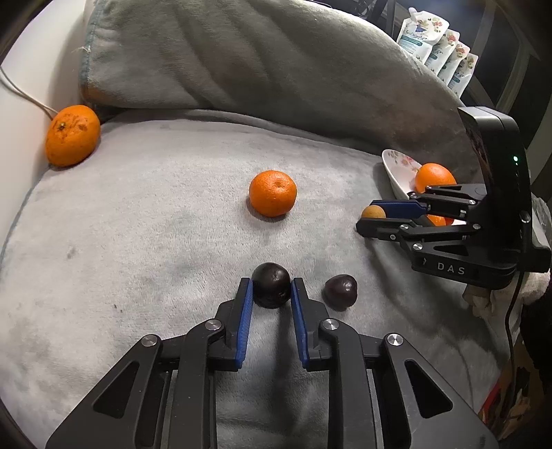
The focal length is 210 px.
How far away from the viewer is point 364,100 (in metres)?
0.232

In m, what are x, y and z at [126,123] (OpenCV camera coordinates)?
(-0.188, -0.136, 0.200)

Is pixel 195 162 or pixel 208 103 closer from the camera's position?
pixel 195 162

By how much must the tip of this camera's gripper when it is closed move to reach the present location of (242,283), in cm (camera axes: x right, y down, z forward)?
(-1.6, -0.5, -1.6)

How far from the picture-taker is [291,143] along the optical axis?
250mm

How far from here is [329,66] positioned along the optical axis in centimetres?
19.4

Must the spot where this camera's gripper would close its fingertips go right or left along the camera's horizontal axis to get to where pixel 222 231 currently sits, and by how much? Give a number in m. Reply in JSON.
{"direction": "left", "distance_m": 0.035}

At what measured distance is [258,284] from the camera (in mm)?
118

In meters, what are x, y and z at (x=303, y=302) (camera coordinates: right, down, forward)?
(0.015, 0.035, 0.095)

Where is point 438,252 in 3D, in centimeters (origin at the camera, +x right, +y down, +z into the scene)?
(10.5, 1.5, 10.3)

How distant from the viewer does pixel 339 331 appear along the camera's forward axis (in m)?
0.074

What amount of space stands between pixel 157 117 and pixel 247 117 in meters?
0.123

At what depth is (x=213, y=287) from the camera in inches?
4.78

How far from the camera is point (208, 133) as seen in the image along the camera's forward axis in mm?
222

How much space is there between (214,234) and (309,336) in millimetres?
98

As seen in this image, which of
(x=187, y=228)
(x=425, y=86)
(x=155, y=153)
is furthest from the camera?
(x=425, y=86)

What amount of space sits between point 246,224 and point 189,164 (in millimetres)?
85

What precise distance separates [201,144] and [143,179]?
0.077m

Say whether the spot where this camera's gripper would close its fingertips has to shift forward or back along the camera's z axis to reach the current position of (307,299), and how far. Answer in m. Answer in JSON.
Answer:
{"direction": "back", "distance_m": 0.031}

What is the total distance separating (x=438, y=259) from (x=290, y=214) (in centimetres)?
12.0

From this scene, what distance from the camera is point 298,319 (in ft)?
0.283

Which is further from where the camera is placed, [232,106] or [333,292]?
[232,106]

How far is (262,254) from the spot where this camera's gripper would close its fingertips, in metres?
0.025

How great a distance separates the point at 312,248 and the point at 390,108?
0.830 feet

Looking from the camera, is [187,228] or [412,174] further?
[412,174]

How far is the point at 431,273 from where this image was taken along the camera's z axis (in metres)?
0.108

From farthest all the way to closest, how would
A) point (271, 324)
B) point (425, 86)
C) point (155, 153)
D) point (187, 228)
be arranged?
point (425, 86) → point (155, 153) → point (187, 228) → point (271, 324)
